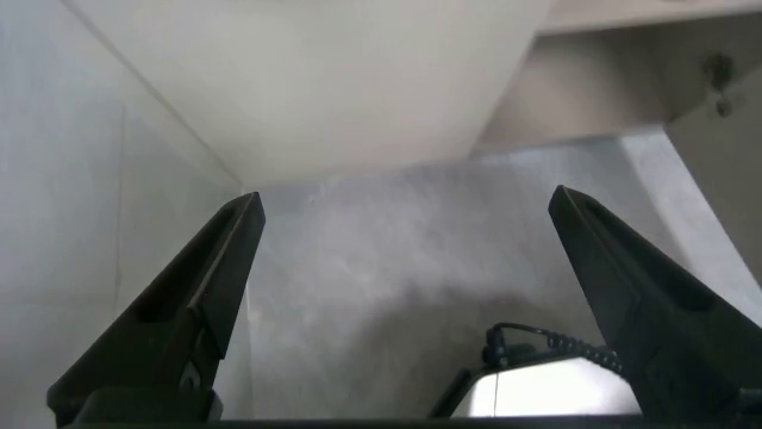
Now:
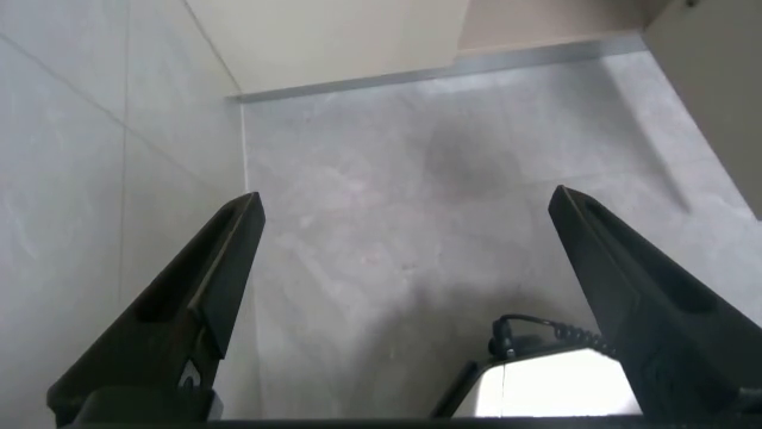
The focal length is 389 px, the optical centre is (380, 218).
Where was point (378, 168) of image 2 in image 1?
[385, 258]
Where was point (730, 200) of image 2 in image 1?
[752, 300]
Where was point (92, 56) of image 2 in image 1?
[75, 239]
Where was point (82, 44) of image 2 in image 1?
[64, 231]
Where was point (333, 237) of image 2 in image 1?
[337, 334]
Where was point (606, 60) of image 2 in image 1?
[624, 141]
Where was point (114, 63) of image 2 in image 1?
[102, 230]
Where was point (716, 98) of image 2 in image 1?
[746, 211]
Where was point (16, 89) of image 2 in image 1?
out of view
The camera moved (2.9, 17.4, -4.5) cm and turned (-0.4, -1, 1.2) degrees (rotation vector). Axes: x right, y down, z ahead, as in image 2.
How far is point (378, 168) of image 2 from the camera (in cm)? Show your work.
In image 1: (385, 258)
Lens distortion: small
Corrected for the turn = (385, 258) rotated by (0.4, 1, -1.2) degrees = (393, 255)
Parallax in y = 255 − 168 = 87 px
Pixels from centre = 255 − 218 = 37 px
Depth = (focal length × move down − pixels from centre × move ahead) ÷ parallax = (389 × 17.4 − 37 × (-4.5)) ÷ 87 = (6768.6 − (-166.5)) ÷ 87 = 6935.1 ÷ 87 = 79.7 cm
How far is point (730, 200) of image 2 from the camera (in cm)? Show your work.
In image 1: (752, 300)
Lens distortion: small
Corrected for the turn = (752, 300) rotated by (0.4, 1, -1.2) degrees = (766, 291)
Parallax in y = 291 − 200 = 91 px
Pixels from centre = 291 − 218 = 73 px
Depth = (focal length × move down − pixels from centre × move ahead) ÷ parallax = (389 × 17.4 − 73 × (-4.5)) ÷ 91 = (6768.6 − (-328.5)) ÷ 91 = 7097.1 ÷ 91 = 78.0 cm
